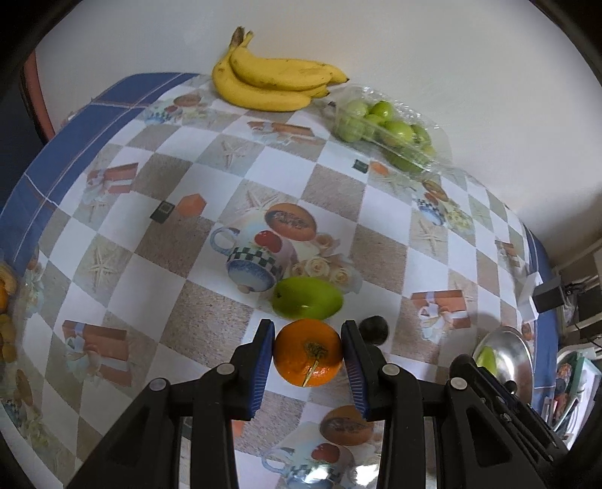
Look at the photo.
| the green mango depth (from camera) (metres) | 0.17 |
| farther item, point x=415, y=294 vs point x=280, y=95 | point x=280, y=95 |
